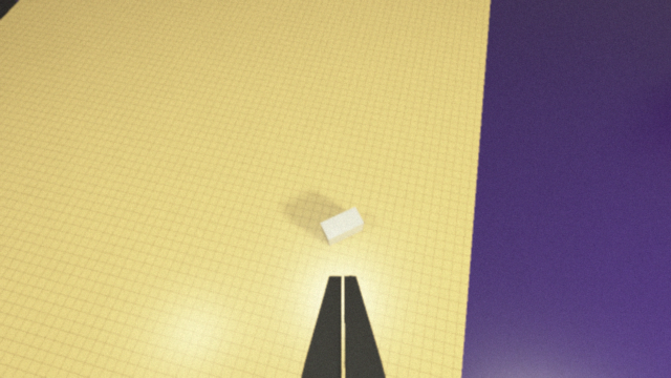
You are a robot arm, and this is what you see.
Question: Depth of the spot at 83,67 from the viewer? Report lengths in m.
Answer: Approximately 0.509 metres.

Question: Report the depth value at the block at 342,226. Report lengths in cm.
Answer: Approximately 36.8 centimetres.

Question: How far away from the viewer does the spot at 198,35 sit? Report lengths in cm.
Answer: Approximately 53.6 centimetres.

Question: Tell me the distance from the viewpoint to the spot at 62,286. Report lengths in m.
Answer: Approximately 0.372 metres.

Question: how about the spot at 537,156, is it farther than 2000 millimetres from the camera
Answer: No.

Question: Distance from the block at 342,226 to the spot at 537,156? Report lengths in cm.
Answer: Approximately 110.0 centimetres.

